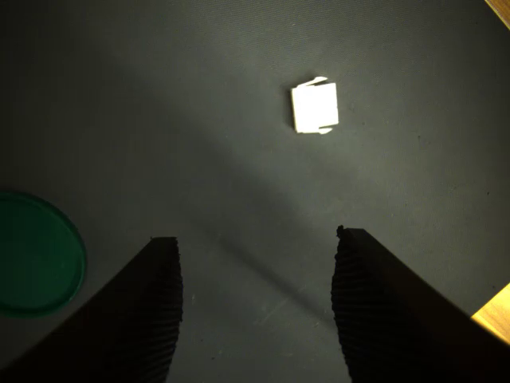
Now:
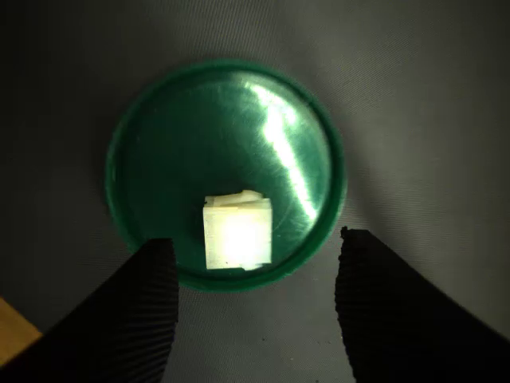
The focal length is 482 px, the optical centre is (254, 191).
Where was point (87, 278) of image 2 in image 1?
out of view
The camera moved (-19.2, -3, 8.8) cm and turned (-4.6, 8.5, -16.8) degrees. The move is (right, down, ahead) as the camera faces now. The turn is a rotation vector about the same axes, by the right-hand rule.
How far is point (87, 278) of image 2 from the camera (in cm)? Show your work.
Match in image 1: out of view, so can't triangulate
Depth by eye ≈ 19.9 cm
